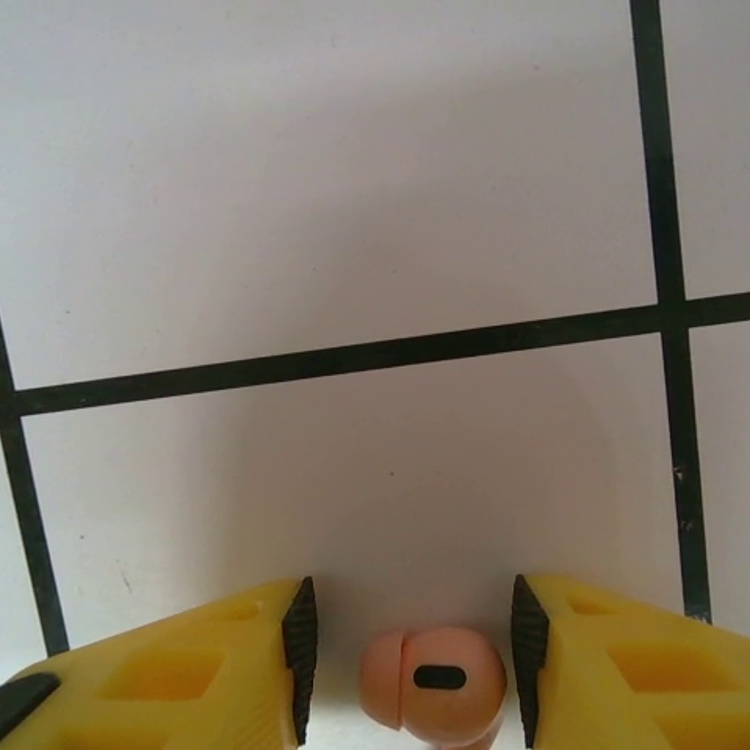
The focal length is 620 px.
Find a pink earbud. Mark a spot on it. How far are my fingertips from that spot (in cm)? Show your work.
Where the fingertips would meet: pixel (414, 610), depth ≈ 9.3 cm
Pink earbud: pixel (434, 685), depth ≈ 8.2 cm
Ahead = object depth − fingertip depth = 8.2 − 9.3 = -1.1 cm
Right of the fingertips ≈ 0.2 cm
Down from the fingertips ≈ 0.6 cm
Total distance = √(ahead² + right² + down²) = √((-1.1)² + 0.2² + 0.6²) = 1.3 cm
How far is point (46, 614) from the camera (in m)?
0.097
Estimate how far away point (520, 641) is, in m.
0.090
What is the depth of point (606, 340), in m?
0.088
